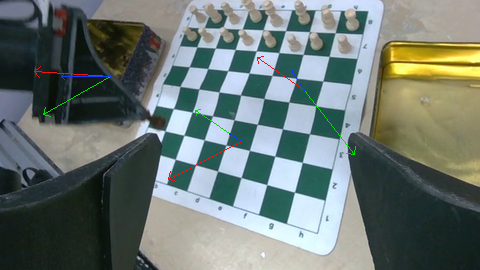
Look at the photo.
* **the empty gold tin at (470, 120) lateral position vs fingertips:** 0.230 m right
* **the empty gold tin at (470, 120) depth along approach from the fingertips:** 0.119 m
